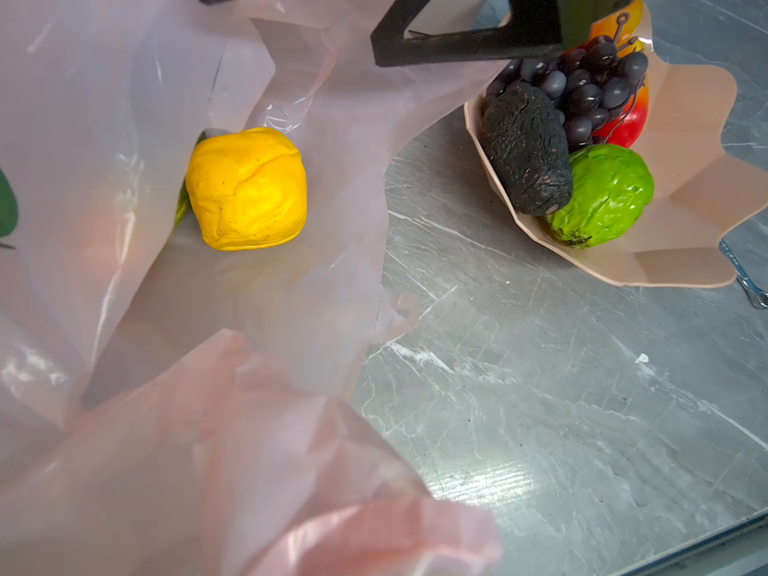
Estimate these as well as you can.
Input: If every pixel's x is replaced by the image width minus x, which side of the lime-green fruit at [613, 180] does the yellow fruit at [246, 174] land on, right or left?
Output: Right.
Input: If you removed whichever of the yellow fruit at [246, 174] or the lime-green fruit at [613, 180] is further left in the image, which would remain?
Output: The lime-green fruit.
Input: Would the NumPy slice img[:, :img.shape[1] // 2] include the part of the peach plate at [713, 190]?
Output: No.
